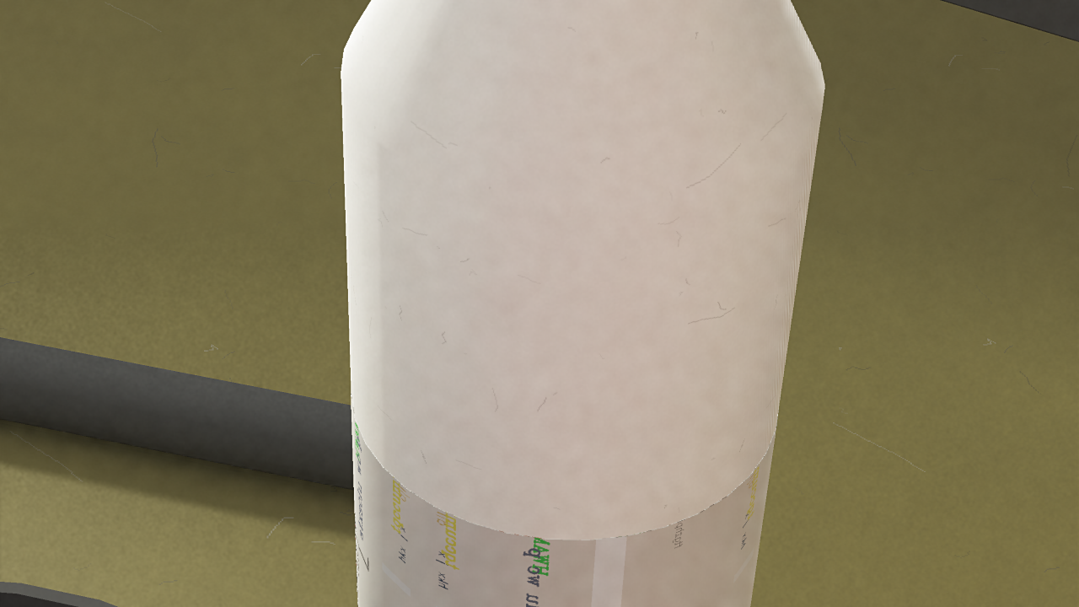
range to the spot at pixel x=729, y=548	40.9 cm
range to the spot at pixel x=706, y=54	33.8 cm
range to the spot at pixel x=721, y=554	40.7 cm
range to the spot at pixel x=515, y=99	33.5 cm
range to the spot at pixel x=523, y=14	33.3 cm
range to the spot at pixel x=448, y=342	36.4 cm
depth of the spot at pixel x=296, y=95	78.5 cm
